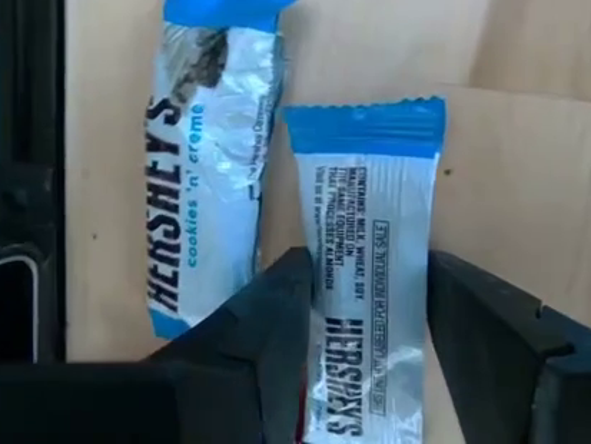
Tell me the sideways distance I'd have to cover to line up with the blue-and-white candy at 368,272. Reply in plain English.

Probably 3 millimeters to the left.

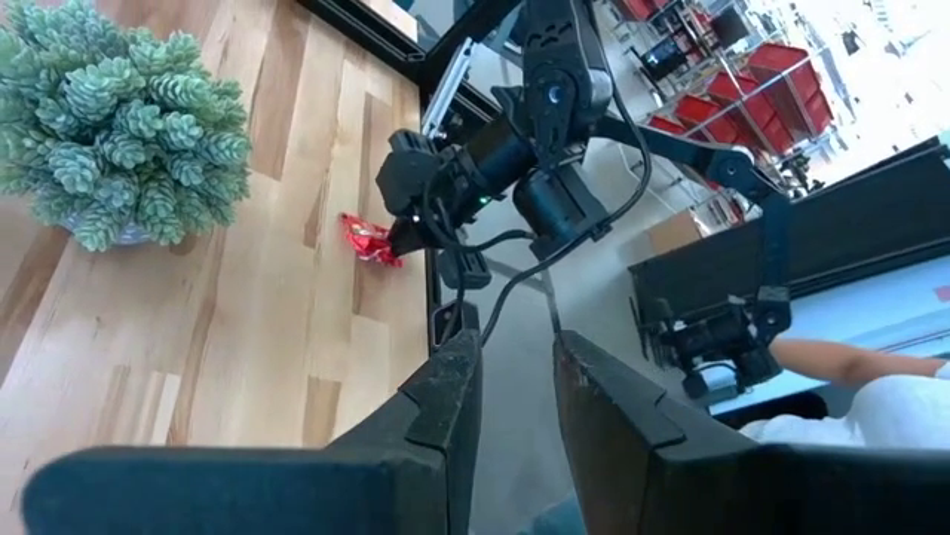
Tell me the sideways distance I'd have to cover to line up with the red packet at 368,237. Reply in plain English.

Probably 129 millimeters to the left.

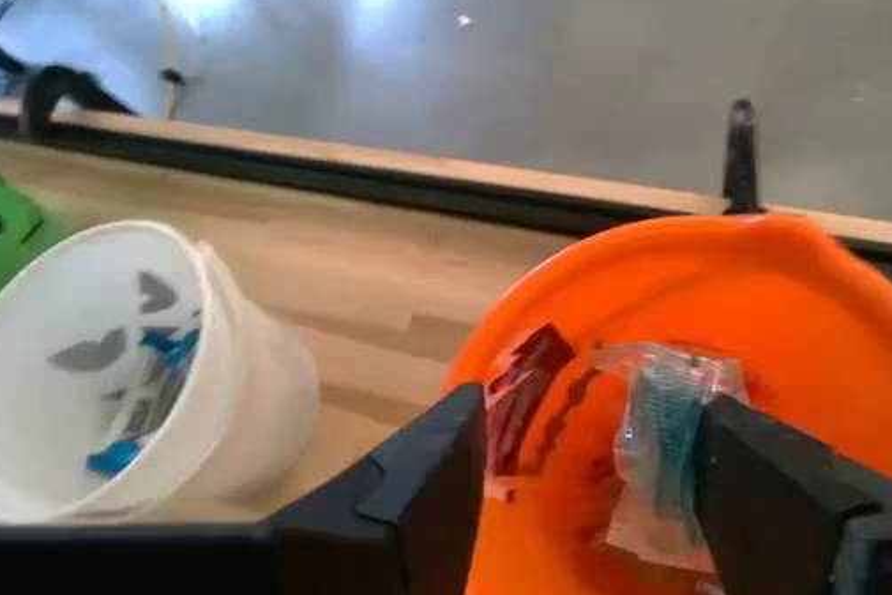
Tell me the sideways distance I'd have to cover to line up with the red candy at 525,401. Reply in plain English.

Probably 14 millimeters to the left.

